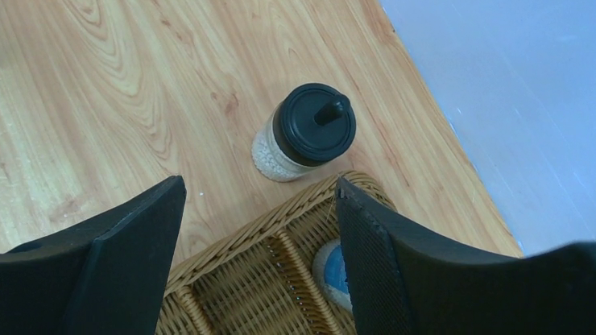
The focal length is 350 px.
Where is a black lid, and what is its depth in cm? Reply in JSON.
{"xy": [314, 119], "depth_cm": 26.1}
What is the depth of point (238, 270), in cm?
31.9
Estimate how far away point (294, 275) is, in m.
0.297
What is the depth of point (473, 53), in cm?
36.4
